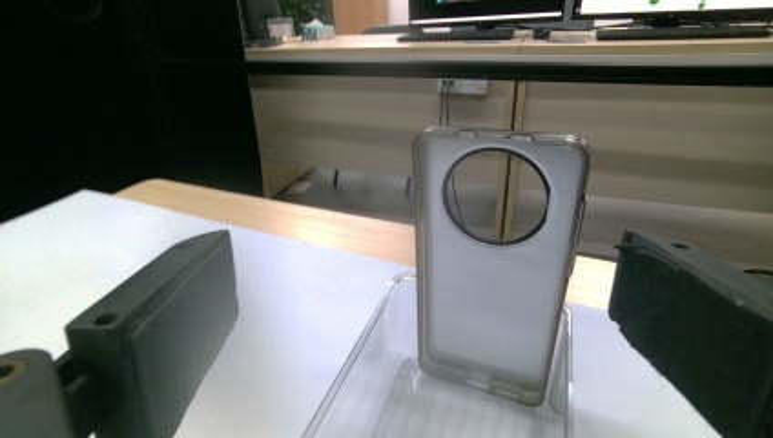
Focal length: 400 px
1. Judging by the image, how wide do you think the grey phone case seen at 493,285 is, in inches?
3.1 inches
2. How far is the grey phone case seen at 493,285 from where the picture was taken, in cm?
21.5 centimetres
